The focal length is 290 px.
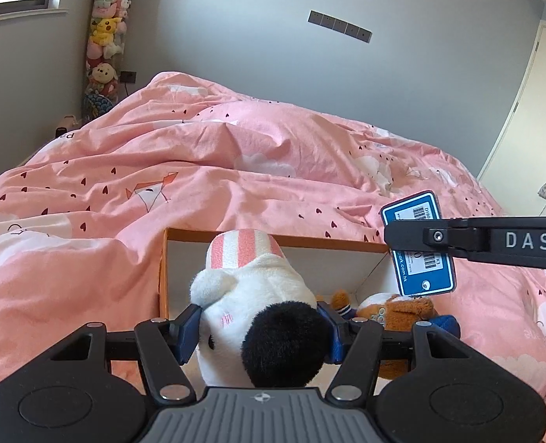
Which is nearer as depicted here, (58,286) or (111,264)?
(58,286)

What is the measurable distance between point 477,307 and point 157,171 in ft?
2.014

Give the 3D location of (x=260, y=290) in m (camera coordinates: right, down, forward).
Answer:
(-0.006, 0.031, 0.127)

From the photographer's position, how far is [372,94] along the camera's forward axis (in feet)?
6.134

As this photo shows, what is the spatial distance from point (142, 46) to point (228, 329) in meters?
2.153

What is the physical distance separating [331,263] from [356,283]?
8.2 centimetres

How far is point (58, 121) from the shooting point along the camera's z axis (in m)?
1.380

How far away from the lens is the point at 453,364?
0.203ft

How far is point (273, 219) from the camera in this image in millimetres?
473

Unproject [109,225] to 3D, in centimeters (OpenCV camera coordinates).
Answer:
(-23.9, 0.3, 38.0)

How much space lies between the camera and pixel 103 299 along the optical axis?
27.6 cm

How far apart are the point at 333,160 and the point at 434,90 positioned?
178.9 cm

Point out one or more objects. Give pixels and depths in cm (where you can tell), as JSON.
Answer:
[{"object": "open orange-rimmed white box", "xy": [186, 273]}, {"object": "white plush toy", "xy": [256, 289], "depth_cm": 12.8}, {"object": "orange-and-white plush", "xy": [397, 309]}, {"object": "thin blue barcode card", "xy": [430, 277]}]

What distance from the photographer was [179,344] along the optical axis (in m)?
0.093

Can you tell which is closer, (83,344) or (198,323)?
(83,344)

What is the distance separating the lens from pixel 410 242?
133 millimetres

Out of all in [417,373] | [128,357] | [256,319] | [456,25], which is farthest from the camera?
[456,25]

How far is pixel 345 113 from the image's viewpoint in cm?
196.1
